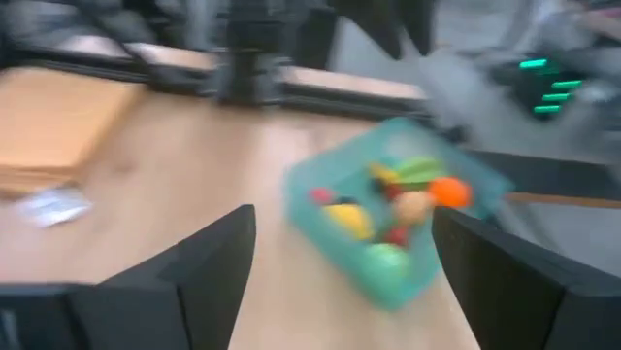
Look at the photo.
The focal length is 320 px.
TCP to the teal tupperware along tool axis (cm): 41.0
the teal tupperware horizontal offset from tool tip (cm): right 13.8
